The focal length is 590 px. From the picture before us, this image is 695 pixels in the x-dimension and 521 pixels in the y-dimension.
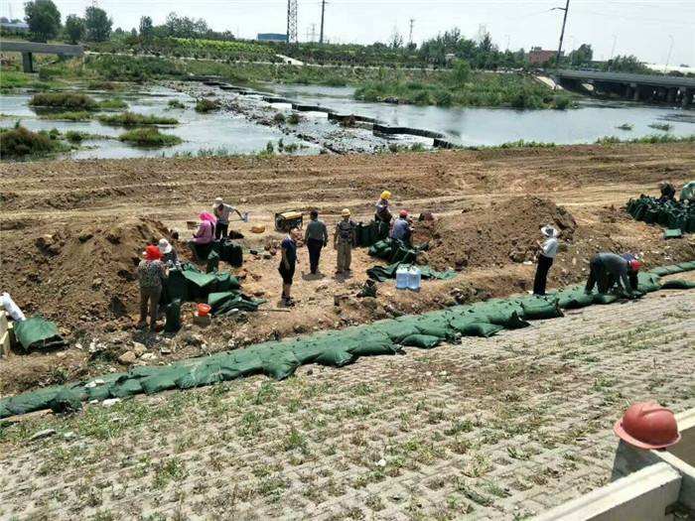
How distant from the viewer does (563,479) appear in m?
5.09

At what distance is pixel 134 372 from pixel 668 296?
32.9ft

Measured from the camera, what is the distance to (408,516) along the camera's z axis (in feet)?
15.5

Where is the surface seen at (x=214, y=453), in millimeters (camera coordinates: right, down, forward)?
(-1357, 1972, 6023)

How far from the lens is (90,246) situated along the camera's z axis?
1070 centimetres

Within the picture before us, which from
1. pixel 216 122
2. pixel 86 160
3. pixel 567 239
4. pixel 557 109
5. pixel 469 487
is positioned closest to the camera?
pixel 469 487

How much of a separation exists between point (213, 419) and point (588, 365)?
5.00 m

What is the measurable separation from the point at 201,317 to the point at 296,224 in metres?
5.98

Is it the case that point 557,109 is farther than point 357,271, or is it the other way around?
point 557,109

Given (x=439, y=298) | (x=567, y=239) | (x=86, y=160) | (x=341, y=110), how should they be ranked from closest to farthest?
(x=439, y=298) → (x=567, y=239) → (x=86, y=160) → (x=341, y=110)

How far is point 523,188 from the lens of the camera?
22.9 meters

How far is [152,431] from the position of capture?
6.66 metres

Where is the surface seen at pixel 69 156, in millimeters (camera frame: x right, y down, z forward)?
(-12158, -4567, 25781)

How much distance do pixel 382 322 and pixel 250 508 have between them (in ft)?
20.1

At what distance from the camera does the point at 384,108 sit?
55125 millimetres

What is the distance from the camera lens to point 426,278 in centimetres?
1273

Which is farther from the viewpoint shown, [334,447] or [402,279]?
[402,279]

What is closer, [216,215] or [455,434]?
[455,434]

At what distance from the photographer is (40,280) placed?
419 inches

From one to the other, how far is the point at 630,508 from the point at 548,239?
8568 mm

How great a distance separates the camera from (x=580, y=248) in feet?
46.8

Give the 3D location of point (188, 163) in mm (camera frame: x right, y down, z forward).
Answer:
(-5920, -3614, 21859)

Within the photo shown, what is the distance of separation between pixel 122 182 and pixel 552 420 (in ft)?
54.5
